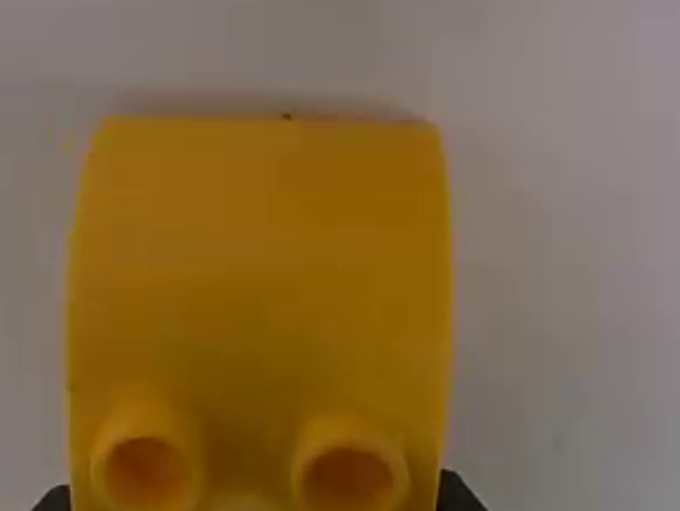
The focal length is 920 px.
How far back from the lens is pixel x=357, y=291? 3.0 inches
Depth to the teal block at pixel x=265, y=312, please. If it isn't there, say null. null
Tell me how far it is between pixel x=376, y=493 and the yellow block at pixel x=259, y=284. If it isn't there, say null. 0.8 inches
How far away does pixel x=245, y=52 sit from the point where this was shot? 3.4 inches
